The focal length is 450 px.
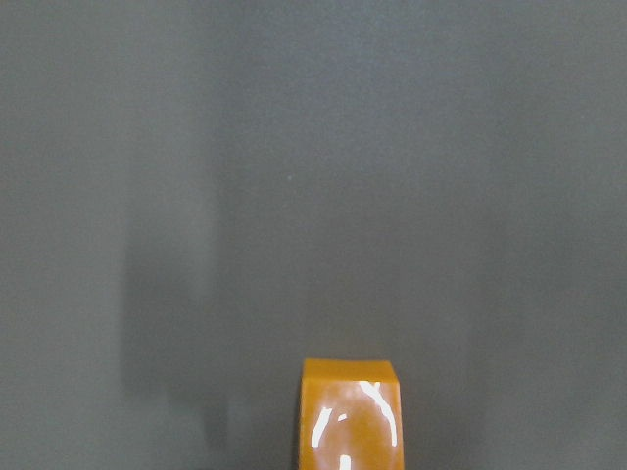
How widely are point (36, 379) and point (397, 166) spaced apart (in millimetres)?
152

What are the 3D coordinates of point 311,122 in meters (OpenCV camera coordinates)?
(-0.001, -0.039, 0.159)

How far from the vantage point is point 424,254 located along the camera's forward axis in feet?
0.532

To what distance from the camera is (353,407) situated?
143 mm

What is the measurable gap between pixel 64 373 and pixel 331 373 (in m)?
0.098

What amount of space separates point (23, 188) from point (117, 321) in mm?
58

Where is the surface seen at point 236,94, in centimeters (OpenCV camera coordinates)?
(-2.7, -4.9, 15.9)

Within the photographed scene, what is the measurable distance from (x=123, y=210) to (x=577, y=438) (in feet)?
0.608

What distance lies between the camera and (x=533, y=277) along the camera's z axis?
6.40 inches

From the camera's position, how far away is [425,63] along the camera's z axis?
158 mm

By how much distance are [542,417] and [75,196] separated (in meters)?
0.187

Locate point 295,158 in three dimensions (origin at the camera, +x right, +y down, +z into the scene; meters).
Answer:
(-0.007, -0.027, 0.160)

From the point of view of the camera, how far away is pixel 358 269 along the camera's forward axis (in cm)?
16.3

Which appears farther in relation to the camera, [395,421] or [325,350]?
[325,350]

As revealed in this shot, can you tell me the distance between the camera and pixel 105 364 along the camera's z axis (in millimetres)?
165

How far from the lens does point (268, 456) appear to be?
167mm

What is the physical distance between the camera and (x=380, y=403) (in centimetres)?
14.4

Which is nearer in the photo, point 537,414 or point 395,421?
point 395,421

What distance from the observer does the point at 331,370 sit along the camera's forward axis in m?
0.155

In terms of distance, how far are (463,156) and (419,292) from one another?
2.00 inches

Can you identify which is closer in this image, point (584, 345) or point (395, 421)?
point (395, 421)
